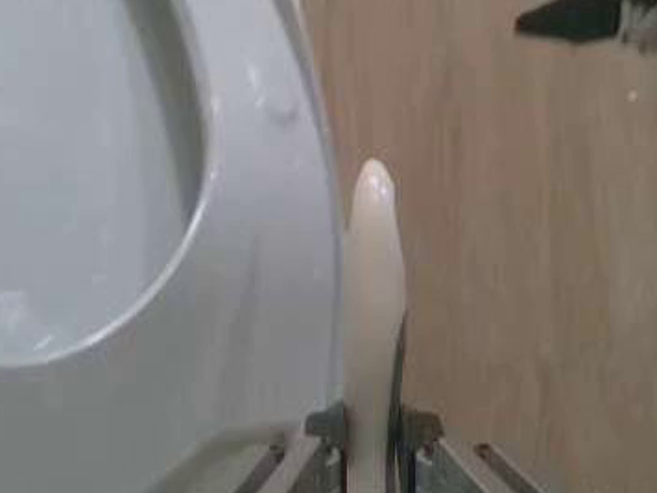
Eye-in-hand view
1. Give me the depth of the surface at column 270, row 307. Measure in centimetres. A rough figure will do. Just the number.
33
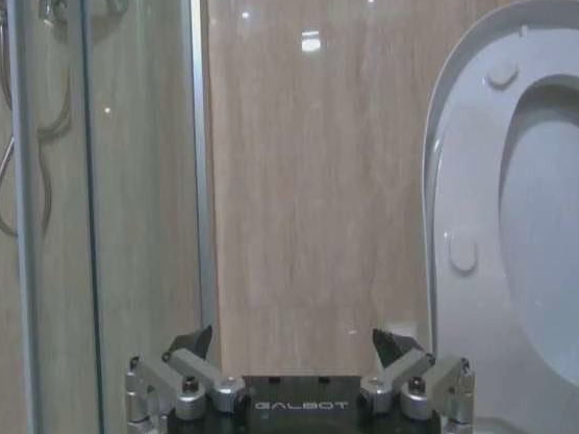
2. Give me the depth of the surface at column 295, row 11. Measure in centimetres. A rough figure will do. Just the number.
80
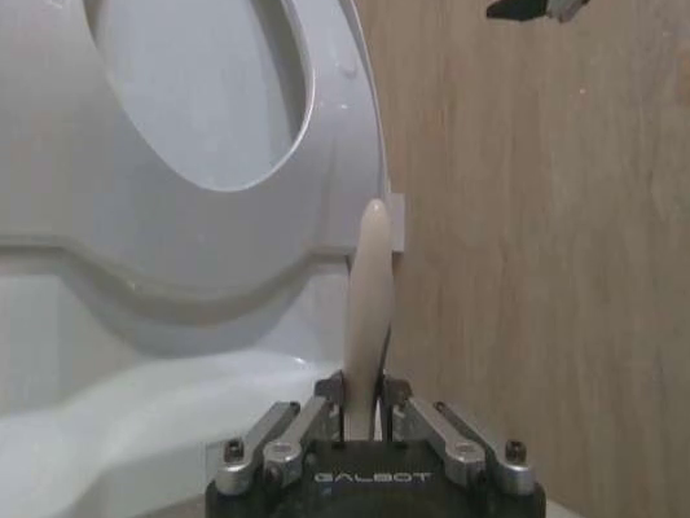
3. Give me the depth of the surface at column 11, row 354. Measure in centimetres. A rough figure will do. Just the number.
25
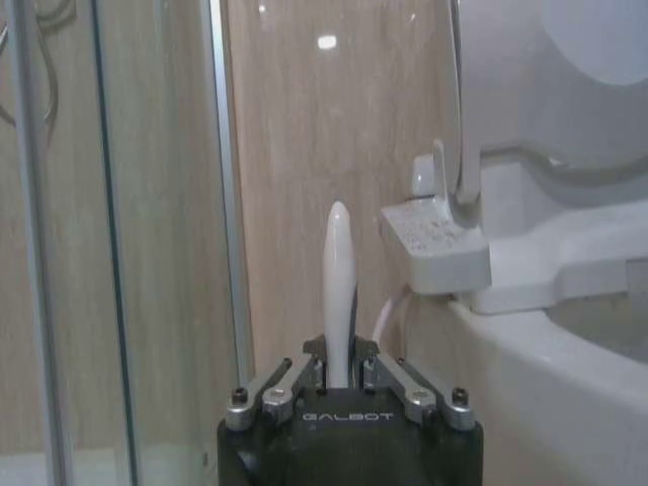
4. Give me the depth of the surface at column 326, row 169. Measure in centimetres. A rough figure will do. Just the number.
77
